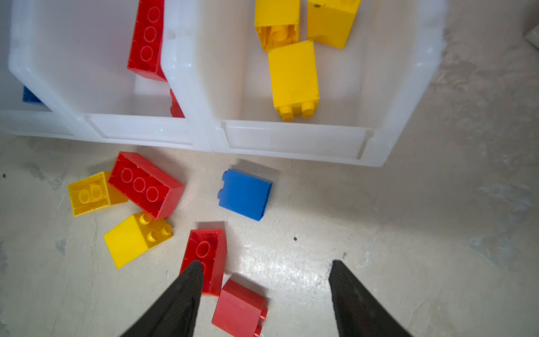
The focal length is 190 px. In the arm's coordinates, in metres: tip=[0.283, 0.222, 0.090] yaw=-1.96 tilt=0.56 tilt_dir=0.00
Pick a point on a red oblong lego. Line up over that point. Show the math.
Red oblong lego: at (137, 178)
Spot straight below the gripper: (284, 230)
Error right in the image: about -0.134 m
Error up in the image: about 0.043 m
Image right, in the arm's axes = (cos(yaw), sin(yaw)) = (cos(-1.96), sin(-1.96)) = (-0.379, -0.925)
Image up, in the arm's axes = (-sin(yaw), cos(yaw)) = (0.925, -0.379)
Move = error right * image right + error up * image up = -0.134 * (-0.379, -0.925) + 0.043 * (0.925, -0.379) = (0.091, 0.108) m
Target = tip + move = (0.283, 0.222) + (0.091, 0.108) = (0.374, 0.330) m
Length of the move = sqrt(0.091^2 + 0.108^2) = 0.141 m
Lined up to begin with (within 0.02 m)? 0.141 >= 0.02, so no
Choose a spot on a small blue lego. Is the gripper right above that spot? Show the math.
Small blue lego: at (244, 193)
Spot straight below the gripper: (284, 230)
Error right in the image: about -0.032 m
Error up in the image: about 0.031 m
Image right, in the arm's axes = (cos(yaw), sin(yaw)) = (cos(-1.96), sin(-1.96)) = (-0.379, -0.925)
Image up, in the arm's axes = (-sin(yaw), cos(yaw)) = (0.925, -0.379)
Move = error right * image right + error up * image up = -0.032 * (-0.379, -0.925) + 0.031 * (0.925, -0.379) = (0.041, 0.018) m
Target = tip + move = (0.283, 0.222) + (0.041, 0.018) = (0.324, 0.240) m
Length of the move = sqrt(0.041^2 + 0.018^2) = 0.045 m
Lined up (within 0.02 m)? 0.045 >= 0.02, so no
